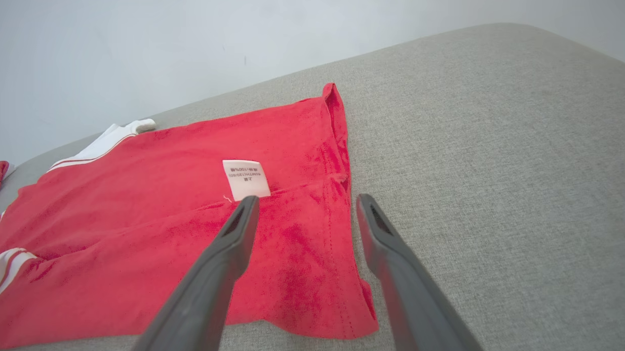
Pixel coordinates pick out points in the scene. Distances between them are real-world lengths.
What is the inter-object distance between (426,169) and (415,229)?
0.051 m

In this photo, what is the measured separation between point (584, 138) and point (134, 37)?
0.708 meters

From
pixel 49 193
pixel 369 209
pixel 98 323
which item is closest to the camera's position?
pixel 369 209

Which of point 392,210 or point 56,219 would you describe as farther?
point 56,219

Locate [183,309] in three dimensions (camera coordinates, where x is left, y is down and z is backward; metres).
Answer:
(0.033, 0.034, -0.060)

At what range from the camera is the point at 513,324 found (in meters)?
0.108

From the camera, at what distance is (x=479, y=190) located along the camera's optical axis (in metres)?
0.160

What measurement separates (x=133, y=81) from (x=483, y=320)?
2.406ft

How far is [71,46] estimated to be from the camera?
20.77 inches

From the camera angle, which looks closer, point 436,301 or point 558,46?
point 436,301

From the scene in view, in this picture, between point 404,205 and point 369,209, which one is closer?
point 369,209

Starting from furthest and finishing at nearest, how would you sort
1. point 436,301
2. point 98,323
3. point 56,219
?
point 56,219 → point 98,323 → point 436,301

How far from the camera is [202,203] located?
0.212 m

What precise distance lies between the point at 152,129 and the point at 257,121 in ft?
0.602

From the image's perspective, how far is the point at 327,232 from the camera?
158 mm

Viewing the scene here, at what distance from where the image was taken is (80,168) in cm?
31.6

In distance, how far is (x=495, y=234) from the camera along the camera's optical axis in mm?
139

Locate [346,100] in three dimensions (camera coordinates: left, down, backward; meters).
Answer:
(-0.037, -0.081, -0.275)

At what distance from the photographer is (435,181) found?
0.173 meters

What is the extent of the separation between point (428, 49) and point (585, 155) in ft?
0.782

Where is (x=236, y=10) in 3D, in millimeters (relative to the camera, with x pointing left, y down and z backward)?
(145, -315, -495)

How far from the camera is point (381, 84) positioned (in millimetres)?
285

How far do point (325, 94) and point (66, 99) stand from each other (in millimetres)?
700
